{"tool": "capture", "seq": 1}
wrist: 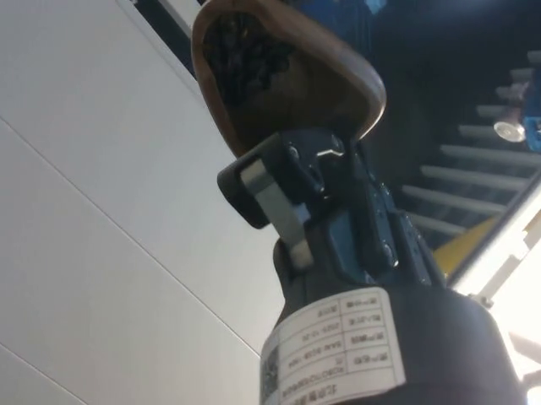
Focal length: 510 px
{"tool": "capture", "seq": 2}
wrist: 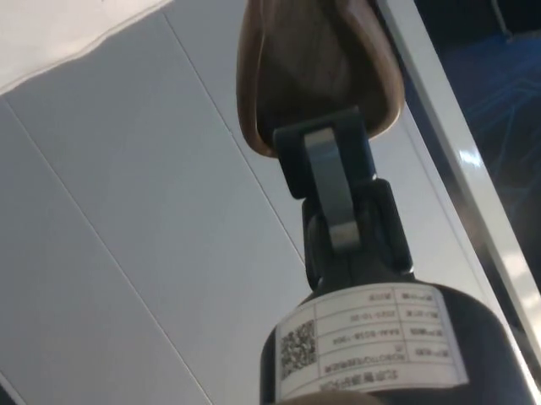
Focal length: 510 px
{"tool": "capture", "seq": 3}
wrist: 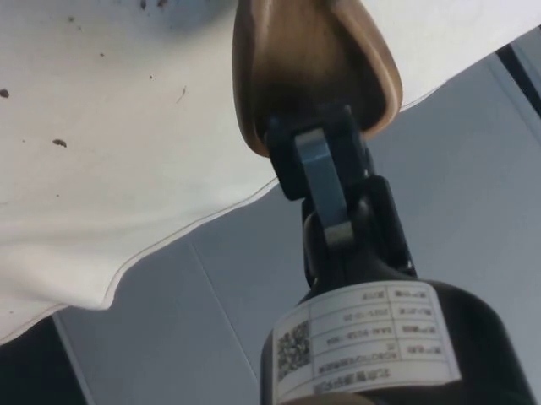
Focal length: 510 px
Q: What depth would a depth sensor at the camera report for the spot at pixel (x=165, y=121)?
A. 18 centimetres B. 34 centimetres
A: B
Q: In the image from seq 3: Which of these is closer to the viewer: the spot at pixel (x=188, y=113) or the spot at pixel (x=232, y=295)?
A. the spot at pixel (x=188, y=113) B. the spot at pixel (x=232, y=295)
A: A
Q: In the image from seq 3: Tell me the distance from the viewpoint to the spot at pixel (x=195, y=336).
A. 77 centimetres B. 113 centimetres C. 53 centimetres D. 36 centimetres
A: B
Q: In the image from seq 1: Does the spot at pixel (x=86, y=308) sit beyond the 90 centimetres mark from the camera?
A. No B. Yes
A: B
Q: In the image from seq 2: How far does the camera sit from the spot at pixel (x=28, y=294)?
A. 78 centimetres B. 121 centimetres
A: B
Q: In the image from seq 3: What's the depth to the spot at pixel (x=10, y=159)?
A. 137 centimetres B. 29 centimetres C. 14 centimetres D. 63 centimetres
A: B
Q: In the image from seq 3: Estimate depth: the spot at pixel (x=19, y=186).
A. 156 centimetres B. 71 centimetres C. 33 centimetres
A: C
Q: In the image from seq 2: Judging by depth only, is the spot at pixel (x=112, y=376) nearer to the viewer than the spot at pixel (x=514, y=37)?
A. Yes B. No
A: A
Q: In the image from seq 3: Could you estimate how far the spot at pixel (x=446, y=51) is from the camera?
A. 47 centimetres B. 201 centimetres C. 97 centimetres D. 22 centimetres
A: A
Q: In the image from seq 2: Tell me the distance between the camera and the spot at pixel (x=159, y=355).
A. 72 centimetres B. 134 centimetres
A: B
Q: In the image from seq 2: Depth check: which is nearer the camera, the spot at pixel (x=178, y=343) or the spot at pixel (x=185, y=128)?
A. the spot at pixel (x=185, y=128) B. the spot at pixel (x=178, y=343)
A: A
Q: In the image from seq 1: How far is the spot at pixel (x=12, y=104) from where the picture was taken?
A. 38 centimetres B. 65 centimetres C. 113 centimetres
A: C
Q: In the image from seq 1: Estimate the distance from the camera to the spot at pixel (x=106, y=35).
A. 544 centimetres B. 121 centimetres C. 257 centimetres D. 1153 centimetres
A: B
